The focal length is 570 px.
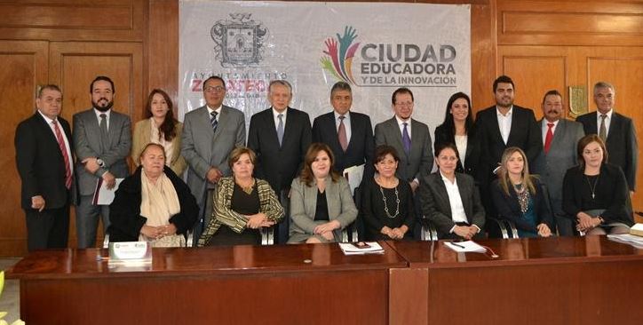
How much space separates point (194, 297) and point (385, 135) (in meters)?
2.52

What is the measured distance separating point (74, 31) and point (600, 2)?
545 centimetres

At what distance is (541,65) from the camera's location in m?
6.15

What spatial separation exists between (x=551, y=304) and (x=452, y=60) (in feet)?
12.2

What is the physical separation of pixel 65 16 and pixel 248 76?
6.07 feet

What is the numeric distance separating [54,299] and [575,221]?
11.0 ft

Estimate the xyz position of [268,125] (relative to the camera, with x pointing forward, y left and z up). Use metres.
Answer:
(4.46, 0.41, 0.29)

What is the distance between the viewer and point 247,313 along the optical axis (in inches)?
91.7

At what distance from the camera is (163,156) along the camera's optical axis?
3.69m

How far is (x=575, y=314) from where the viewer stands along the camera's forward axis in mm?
2492

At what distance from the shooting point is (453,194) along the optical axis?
4.01 meters

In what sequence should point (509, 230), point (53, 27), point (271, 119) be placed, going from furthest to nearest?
1. point (53, 27)
2. point (271, 119)
3. point (509, 230)

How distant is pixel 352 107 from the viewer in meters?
5.72

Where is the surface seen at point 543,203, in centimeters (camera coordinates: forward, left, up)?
(402, -155, -29)

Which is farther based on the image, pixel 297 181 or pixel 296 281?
pixel 297 181

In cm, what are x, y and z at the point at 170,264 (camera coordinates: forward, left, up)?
(241, 64, -43)

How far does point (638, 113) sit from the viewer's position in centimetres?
626

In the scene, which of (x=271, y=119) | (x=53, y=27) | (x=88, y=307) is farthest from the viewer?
(x=53, y=27)

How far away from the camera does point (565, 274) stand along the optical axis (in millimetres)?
2498

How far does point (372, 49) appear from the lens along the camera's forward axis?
5727 mm

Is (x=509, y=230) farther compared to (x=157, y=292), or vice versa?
(x=509, y=230)

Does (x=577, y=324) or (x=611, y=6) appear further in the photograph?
(x=611, y=6)

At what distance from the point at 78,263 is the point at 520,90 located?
5.01m
